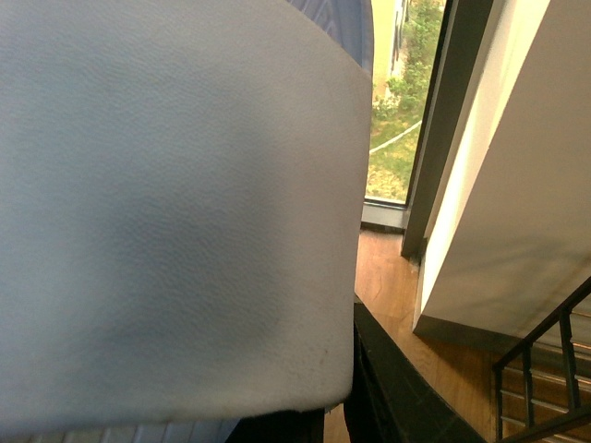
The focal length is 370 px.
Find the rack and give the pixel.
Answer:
[545, 370]

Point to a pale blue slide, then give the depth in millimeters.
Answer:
(176, 211), 58 millimeters

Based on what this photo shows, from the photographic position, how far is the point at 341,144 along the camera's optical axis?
74 mm

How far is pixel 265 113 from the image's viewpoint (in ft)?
0.208

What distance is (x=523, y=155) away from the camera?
0.421m

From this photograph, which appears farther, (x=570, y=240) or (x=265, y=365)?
(x=570, y=240)

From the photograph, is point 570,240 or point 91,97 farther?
point 570,240

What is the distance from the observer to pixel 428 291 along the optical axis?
0.742m

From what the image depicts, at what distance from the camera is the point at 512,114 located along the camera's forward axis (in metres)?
0.398

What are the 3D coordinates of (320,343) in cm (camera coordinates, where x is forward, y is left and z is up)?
(6.9, -0.5, -2.2)

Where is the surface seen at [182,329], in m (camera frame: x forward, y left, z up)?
(0.058, 0.018, -0.016)

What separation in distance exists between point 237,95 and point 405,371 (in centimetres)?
5.8

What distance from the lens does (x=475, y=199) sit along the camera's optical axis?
0.494m

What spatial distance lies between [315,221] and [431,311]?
778mm

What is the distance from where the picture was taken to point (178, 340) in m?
0.058

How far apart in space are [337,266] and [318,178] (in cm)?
1.8

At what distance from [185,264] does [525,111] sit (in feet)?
1.446

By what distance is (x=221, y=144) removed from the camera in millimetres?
60
